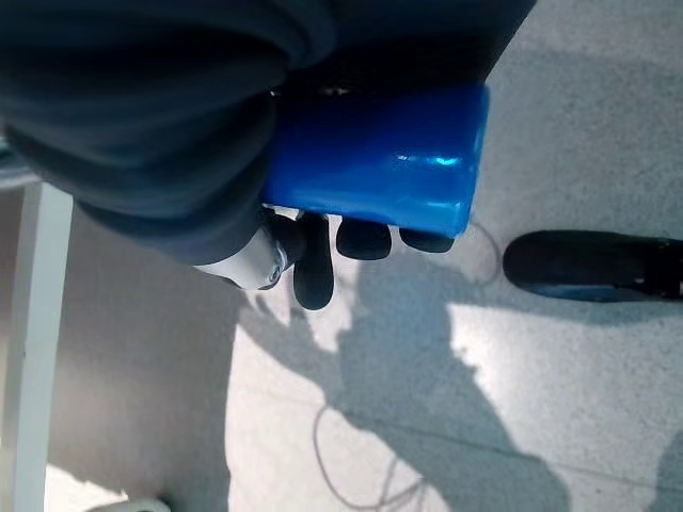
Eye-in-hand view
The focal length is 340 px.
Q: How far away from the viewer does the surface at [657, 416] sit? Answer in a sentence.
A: I'd say 32.1 centimetres.
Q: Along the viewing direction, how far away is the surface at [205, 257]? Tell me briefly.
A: About 8.0 centimetres from the camera.
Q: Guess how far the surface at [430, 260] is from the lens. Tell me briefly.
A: 38.2 centimetres from the camera.
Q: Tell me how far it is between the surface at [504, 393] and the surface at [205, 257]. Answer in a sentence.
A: My estimate is 37.6 centimetres.
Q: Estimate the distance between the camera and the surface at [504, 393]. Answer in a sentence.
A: The depth is 35.9 centimetres.
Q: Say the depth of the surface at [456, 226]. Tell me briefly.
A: Somewhere near 8.1 centimetres.
